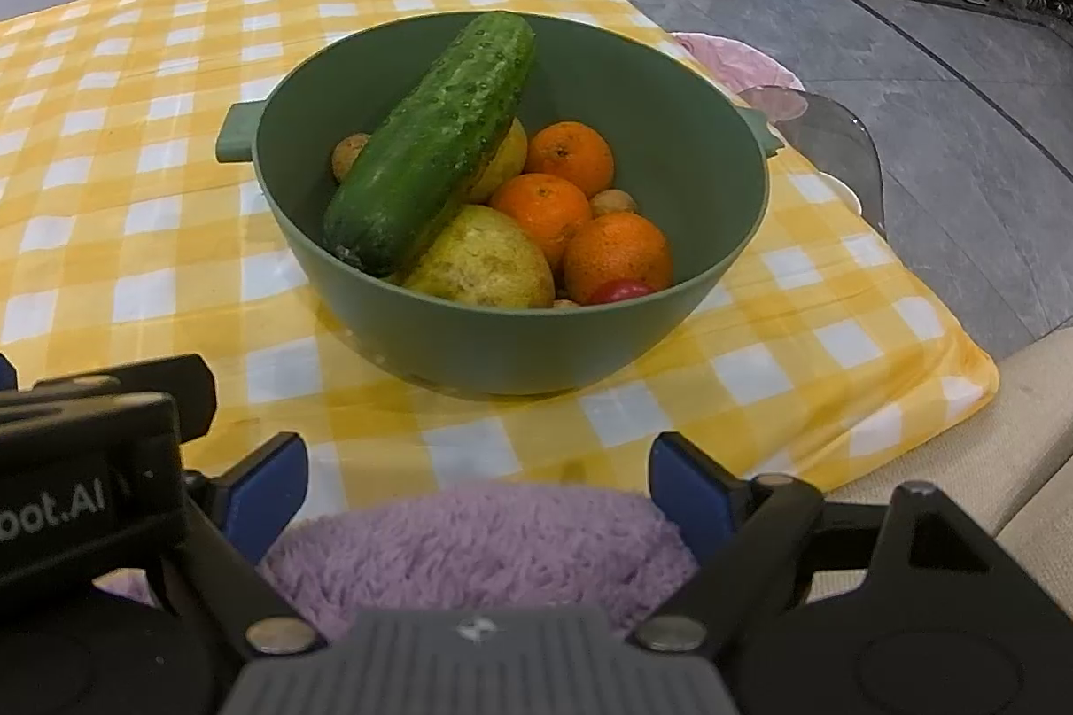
How far from the green bowl at pixel 692,155 is the cucumber at pixel 416,167?
5.6 inches.

Not the length, the width: how wide is the cucumber at pixel 416,167?
1.4 inches.

ok so the cucumber at pixel 416,167 and the green bowl at pixel 692,155, which one is further away from the camera in this shot
The green bowl.

